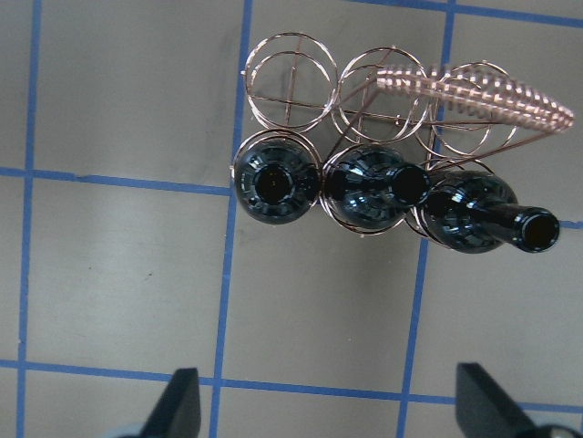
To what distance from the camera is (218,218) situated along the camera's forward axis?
0.51 metres

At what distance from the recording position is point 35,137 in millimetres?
497

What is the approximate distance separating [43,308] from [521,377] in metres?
0.61

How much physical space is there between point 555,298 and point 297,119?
39.2 centimetres

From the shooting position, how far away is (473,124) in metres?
0.50

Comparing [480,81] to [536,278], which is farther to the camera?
[536,278]

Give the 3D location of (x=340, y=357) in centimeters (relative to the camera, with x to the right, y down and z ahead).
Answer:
(5.4, 17.7, 52.9)

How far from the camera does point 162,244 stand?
1.679 ft

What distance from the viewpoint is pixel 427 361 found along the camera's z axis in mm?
532

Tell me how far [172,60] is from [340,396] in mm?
459

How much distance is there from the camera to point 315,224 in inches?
20.15

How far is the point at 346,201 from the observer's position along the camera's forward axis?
332 millimetres

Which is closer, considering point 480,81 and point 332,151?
point 480,81

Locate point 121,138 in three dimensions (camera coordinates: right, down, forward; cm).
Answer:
(-20.8, -9.2, 49.8)

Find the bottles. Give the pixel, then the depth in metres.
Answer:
(274, 182), 0.255 metres

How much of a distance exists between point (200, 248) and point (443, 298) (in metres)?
0.31

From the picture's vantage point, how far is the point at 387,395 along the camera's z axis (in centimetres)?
53.6

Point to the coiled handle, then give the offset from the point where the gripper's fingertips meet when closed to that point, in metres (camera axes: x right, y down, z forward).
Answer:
[475,92], offset (0.070, -0.116, 0.032)
